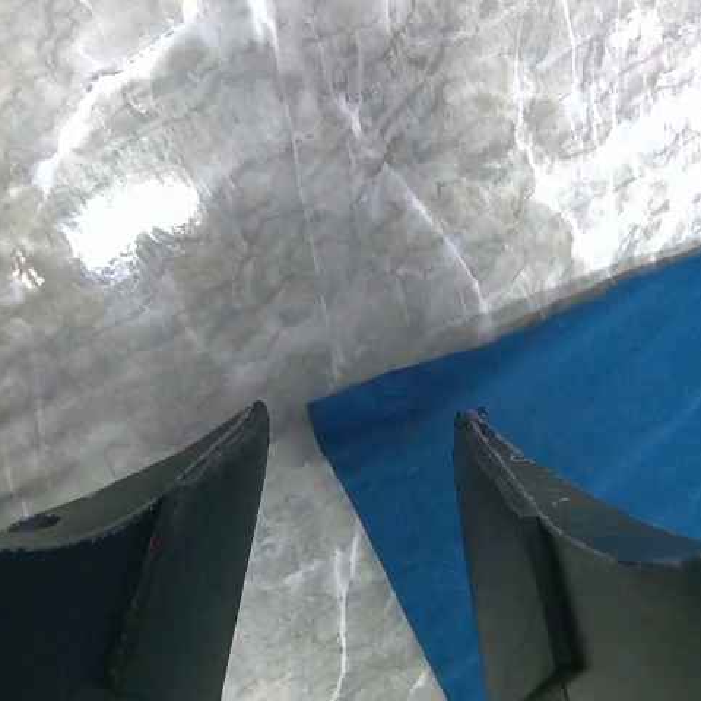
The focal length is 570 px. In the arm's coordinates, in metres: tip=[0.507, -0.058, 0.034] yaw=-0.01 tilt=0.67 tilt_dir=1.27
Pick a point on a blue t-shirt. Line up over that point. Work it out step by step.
Blue t-shirt: at (619, 395)
Where the gripper would land: (348, 399)
Error right in the image ≈ 0.090 m
Error up in the image ≈ -0.005 m
Image right, in the arm's axes = (cos(yaw), sin(yaw)) = (cos(-0.01), sin(-0.01)) = (1.000, -0.010)
Image up, in the arm's axes = (-sin(yaw), cos(yaw)) = (0.010, 1.000)
Move = error right × image right + error up × image up = 0.090 × (1.000, -0.010) + (-0.005) × (0.010, 1.000) = (0.090, -0.006) m
Target = tip + move = (0.507, -0.058) + (0.090, -0.006) = (0.597, -0.064) m
Distance to move = √(0.090² + (-0.006)²) = 0.090 m
Already lined up (within 0.02 m)? 0.090 ≥ 0.02, so no
